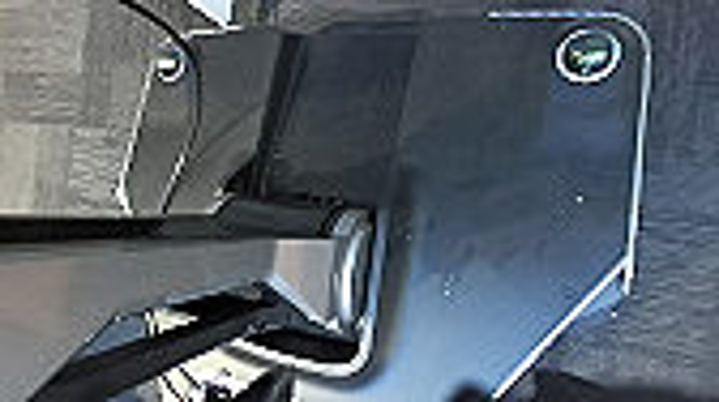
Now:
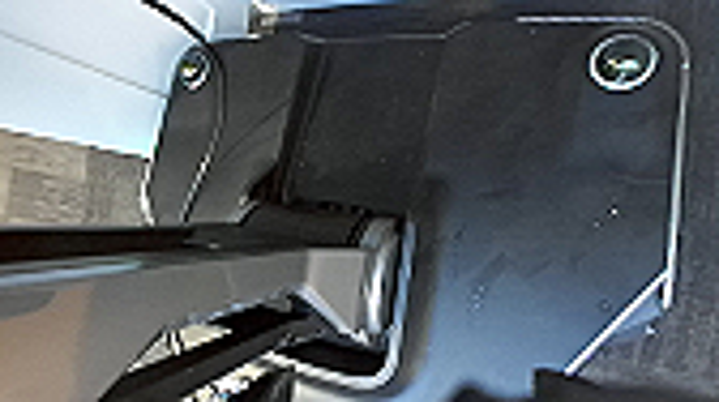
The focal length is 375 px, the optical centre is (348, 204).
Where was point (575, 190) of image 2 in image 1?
[542, 180]
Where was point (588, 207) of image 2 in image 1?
[554, 197]
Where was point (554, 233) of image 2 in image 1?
[521, 222]
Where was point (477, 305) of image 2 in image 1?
[447, 293]
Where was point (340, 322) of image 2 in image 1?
[309, 310]
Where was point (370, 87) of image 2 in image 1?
[347, 81]
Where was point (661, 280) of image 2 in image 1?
[621, 265]
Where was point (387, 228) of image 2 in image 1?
[357, 220]
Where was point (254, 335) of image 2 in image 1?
[217, 322]
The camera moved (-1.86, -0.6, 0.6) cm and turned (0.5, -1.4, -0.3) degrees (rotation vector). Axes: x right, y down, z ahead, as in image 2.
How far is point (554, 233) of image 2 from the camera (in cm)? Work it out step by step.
In image 1: (521, 222)
Lens distortion: small
Corrected for the turn = (521, 222) rotated by (-0.5, 1.4, 0.3) degrees = (532, 226)
Disparity in x = 532 − 554 = -22 px
Pixels from centre = 532 − 348 = 184 px
Depth = (focal length × move right − pixels from centre × move ahead) / disparity = (375 × (-1.86) − 184 × 0.6) / (-22) = (-697.5 − 110.4) / (-22) = -807.9 / (-22) = 36.7 cm
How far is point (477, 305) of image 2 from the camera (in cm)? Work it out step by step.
In image 1: (447, 293)
Lens distortion: small
Corrected for the turn = (447, 293) rotated by (-0.5, 1.4, 0.3) degrees = (457, 298)
Disparity in x = 457 − 477 = -20 px
Pixels from centre = 457 − 348 = 109 px
Depth = (focal length × move right − pixels from centre × move ahead) / disparity = (375 × (-1.86) − 109 × 0.6) / (-20) = (-697.5 − 65.4) / (-20) = -762.9 / (-20) = 38.1 cm
